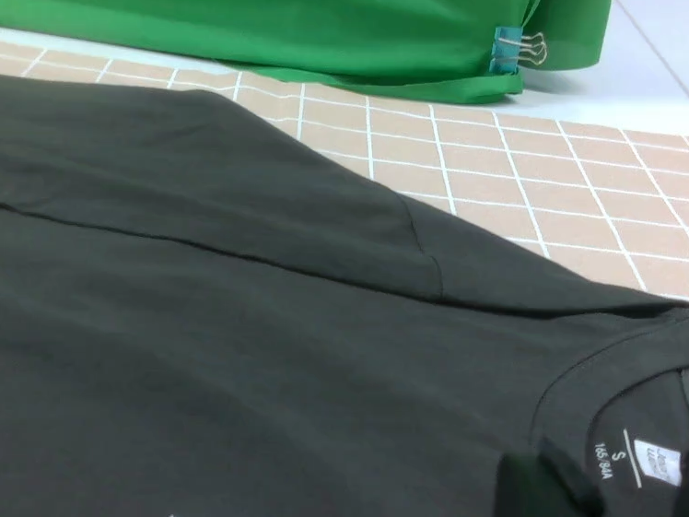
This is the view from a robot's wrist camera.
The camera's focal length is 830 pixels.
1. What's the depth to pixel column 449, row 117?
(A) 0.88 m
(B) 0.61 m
(B) 0.61 m
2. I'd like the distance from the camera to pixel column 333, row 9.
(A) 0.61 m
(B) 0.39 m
(A) 0.61 m
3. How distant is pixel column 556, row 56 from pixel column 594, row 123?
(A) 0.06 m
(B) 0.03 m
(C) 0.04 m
(A) 0.06 m
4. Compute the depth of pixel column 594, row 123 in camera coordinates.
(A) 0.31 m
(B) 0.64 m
(B) 0.64 m
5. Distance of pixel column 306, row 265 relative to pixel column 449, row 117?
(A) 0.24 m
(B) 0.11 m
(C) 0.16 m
(A) 0.24 m
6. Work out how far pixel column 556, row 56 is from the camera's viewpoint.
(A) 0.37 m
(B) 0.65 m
(B) 0.65 m
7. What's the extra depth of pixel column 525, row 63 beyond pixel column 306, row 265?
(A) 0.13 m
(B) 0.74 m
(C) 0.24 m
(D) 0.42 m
(C) 0.24 m
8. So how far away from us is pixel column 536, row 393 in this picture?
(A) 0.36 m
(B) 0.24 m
(A) 0.36 m
